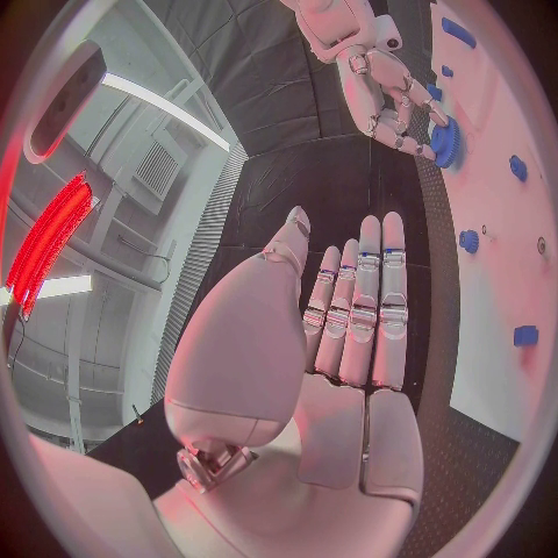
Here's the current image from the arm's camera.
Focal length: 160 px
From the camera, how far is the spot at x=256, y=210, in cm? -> The spot at x=256, y=210 sits about 106.3 centimeters away.
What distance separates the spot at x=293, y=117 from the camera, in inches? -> I'd say 36.2 inches.
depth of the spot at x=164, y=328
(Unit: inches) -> The camera is 50.8 inches from the spot at x=164, y=328.
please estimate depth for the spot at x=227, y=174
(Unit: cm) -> Maybe 148.2 centimeters.
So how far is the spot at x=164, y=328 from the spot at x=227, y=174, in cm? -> They're about 142.4 centimeters apart.
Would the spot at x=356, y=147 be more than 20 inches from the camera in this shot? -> Yep
